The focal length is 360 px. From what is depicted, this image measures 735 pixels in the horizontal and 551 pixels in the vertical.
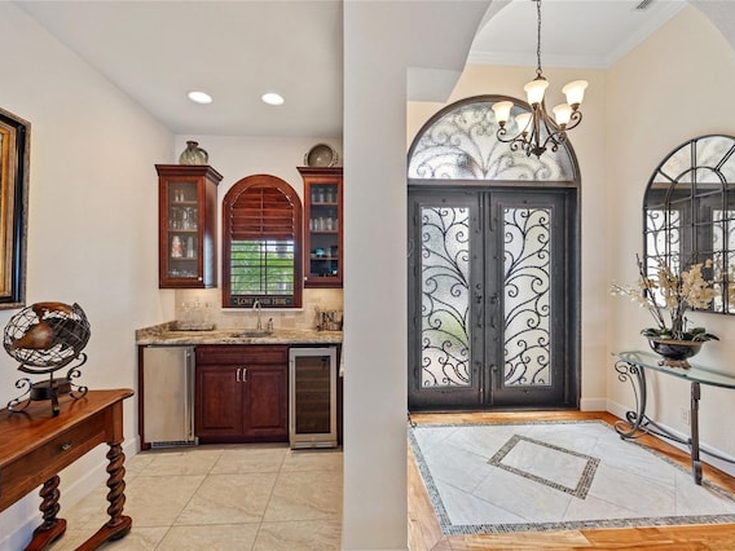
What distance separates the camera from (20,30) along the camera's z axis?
6.44 feet

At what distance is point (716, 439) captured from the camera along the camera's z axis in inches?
103

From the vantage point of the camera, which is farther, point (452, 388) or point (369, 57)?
point (452, 388)

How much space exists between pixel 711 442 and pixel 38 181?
485cm

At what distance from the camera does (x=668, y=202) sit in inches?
118

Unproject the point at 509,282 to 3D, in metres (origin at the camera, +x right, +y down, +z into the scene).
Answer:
(1.50, 0.08, 3.80)

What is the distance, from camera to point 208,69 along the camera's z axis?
2.53 metres

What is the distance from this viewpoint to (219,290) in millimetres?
3736

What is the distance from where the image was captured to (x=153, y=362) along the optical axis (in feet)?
9.91

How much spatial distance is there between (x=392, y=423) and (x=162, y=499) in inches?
70.7

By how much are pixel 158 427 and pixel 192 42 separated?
9.59 feet

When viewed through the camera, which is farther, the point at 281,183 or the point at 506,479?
the point at 281,183

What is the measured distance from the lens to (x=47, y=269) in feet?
7.04

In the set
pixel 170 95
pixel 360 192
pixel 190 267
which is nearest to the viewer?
pixel 360 192

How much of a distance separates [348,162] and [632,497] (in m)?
2.68

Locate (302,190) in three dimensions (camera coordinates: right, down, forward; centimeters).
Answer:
(-68, -88, 375)

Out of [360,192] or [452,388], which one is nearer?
[360,192]

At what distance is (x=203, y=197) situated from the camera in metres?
3.39

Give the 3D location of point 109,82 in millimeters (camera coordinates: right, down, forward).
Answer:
(-1919, -1438, 2675)

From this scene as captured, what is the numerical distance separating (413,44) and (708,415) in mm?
3328

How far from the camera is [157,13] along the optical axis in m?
2.00

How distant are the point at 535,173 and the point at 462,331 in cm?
182

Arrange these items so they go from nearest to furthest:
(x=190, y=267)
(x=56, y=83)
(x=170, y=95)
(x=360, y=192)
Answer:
(x=360, y=192), (x=56, y=83), (x=170, y=95), (x=190, y=267)
